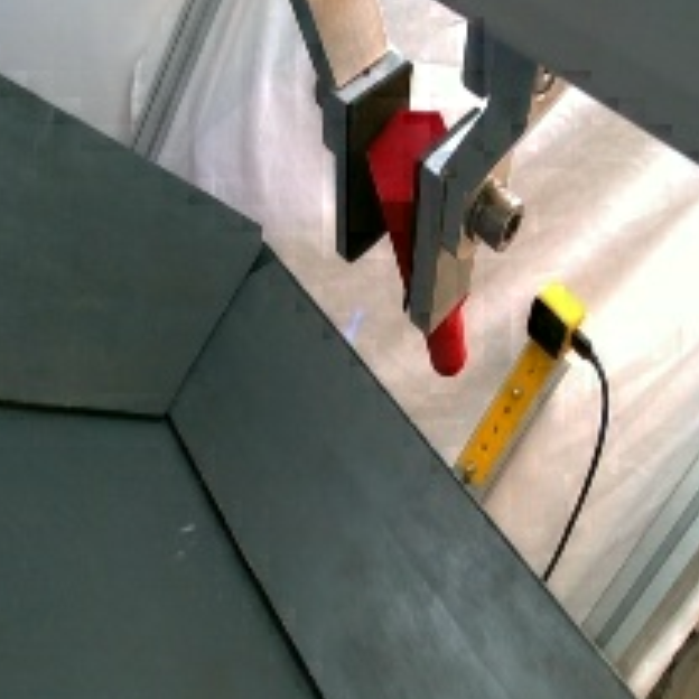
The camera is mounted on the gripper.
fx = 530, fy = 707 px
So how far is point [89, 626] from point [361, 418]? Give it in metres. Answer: 0.294 m
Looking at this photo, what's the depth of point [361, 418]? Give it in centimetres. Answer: 56.1 cm
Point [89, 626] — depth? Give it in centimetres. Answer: 35.1 cm
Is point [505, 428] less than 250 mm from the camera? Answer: no
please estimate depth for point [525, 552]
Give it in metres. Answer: 0.558 m
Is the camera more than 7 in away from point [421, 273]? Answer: no
